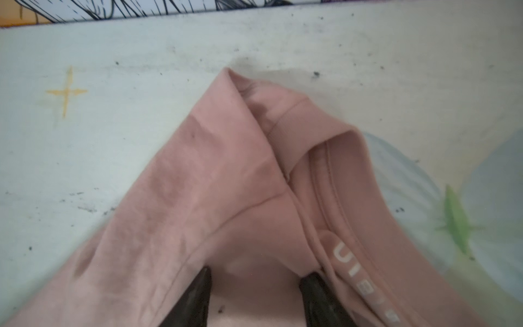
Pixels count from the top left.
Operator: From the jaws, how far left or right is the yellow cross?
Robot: 0.138 metres left
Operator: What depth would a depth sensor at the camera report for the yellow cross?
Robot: approx. 0.133 metres
